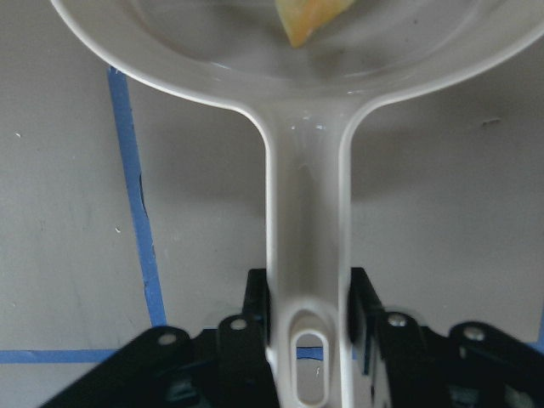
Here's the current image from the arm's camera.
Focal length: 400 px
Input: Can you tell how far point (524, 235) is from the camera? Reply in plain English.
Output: The camera depth at point (524, 235) is 22.3 cm.
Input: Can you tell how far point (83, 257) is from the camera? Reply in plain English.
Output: The camera depth at point (83, 257) is 24.3 cm.
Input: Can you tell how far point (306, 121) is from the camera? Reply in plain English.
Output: The camera depth at point (306, 121) is 15.5 cm.
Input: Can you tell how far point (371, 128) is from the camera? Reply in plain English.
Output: The camera depth at point (371, 128) is 21.2 cm.
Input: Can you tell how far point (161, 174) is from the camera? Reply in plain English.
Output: The camera depth at point (161, 174) is 22.5 cm.
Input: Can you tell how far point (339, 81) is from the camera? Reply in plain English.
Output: The camera depth at point (339, 81) is 19.3 cm.
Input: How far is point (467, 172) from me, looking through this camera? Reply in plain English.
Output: Point (467, 172) is at a depth of 21.5 cm.
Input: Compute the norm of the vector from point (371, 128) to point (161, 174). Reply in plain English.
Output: distance from point (371, 128) to point (161, 174) is roughly 11.9 cm
